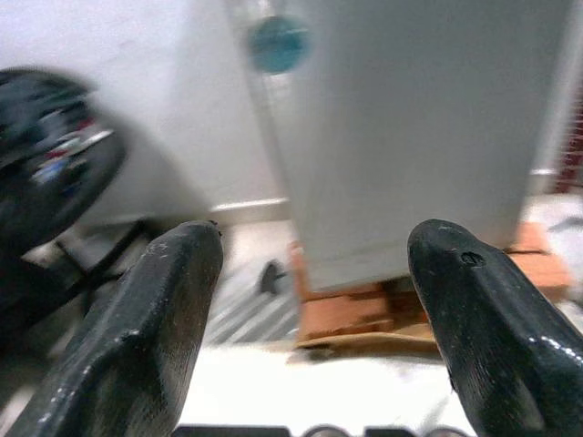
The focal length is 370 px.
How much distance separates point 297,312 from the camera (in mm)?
1002

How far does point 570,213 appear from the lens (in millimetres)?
1093

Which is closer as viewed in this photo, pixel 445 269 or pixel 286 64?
pixel 445 269

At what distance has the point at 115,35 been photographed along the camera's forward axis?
3.068 feet

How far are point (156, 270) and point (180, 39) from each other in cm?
100.9

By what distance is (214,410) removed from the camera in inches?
33.38

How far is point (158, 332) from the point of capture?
0.060 m

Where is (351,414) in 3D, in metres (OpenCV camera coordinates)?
(0.125, 0.424, 0.787)

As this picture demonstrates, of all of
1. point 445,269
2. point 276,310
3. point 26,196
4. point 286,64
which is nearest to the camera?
point 445,269

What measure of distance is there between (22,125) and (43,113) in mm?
60

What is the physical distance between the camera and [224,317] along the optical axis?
1.037 metres

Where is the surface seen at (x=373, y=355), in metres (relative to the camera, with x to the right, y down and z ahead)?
(0.190, 0.328, 0.872)

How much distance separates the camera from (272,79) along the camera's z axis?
54.8 centimetres

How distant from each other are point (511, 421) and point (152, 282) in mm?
66

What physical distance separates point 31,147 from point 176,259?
3.281 feet

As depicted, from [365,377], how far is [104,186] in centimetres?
77.5

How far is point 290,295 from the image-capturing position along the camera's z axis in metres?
1.053

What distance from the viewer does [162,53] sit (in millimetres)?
955

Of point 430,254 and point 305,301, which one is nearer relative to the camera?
point 430,254

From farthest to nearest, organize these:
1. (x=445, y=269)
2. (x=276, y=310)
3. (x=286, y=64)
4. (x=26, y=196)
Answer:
1. (x=276, y=310)
2. (x=26, y=196)
3. (x=286, y=64)
4. (x=445, y=269)

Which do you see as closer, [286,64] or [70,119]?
[286,64]

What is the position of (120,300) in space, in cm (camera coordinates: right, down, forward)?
(-2.9, 1.4, 6.2)

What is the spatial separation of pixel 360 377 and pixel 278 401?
19.5 centimetres
